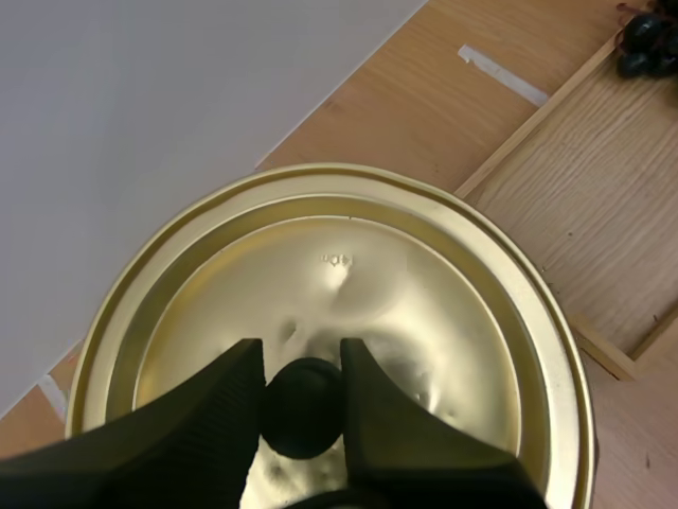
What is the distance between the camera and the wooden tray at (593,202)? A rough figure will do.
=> 11 inches.
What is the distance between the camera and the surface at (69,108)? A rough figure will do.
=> 10 inches.
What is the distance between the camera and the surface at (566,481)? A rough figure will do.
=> 5 inches.
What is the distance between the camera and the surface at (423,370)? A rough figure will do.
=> 5 inches.
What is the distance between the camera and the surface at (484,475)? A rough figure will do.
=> 2 inches.
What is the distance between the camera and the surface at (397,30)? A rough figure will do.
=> 14 inches.
